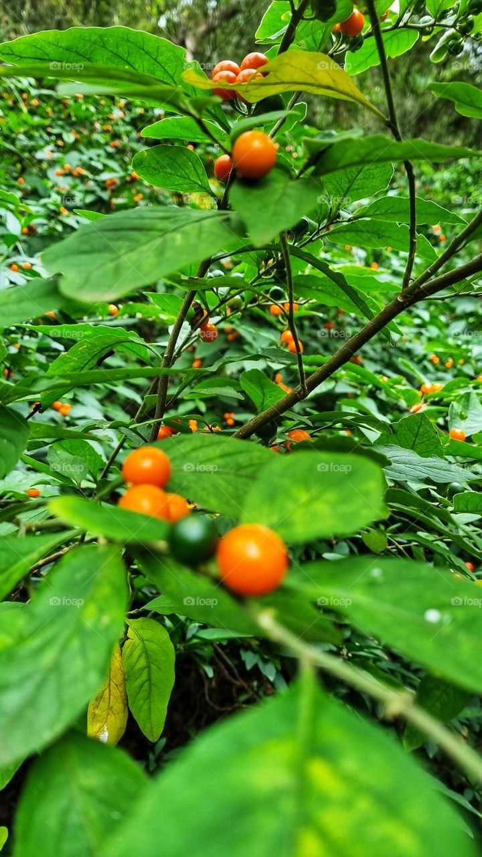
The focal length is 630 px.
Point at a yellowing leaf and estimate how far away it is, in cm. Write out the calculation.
Pixel: (296, 80)
Edges: (183, 75), (353, 82)
Span in pixels = sqrt((353 - 183)^2 + (82 - 75)^2) = 170 px
Real span: about 4.9 cm
Depth = focal length * real span / span in pixels = 630 * 4.9 / 170 = 18.2 cm
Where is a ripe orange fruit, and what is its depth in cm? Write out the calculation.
Pixel: (252, 560)
Edges: (235, 527), (268, 591)
Span in pixels = sqrt((268 - 235)^2 + (591 - 527)^2) = 72 px
Real span: about 1.4 cm
Depth = focal length * real span / span in pixels = 630 * 1.4 / 72 = 12.2 cm
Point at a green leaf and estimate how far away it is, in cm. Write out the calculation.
Pixel: (137, 248)
Edges: (49, 269), (235, 223)
Span in pixels = sqrt((235 - 49)^2 + (269 - 223)^2) = 192 px
Real span: about 4.9 cm
Depth = focal length * real span / span in pixels = 630 * 4.9 / 192 = 16.1 cm
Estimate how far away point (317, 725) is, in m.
0.108
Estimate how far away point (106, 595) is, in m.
0.132
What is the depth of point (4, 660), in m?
0.127
